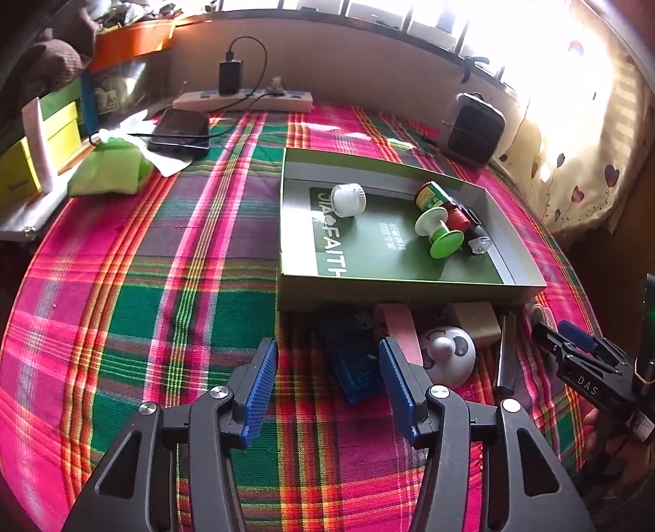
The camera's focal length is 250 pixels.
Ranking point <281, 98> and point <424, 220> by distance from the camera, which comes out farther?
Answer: point <281, 98>
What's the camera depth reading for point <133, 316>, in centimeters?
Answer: 12.3 centimeters
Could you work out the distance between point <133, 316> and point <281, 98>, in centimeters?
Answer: 40.1 centimeters
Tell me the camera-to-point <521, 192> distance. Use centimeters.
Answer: 45.3 centimeters
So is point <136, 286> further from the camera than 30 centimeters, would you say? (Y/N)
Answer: N
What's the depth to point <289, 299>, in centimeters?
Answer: 13.4 centimeters
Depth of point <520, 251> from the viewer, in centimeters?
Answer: 20.4 centimeters
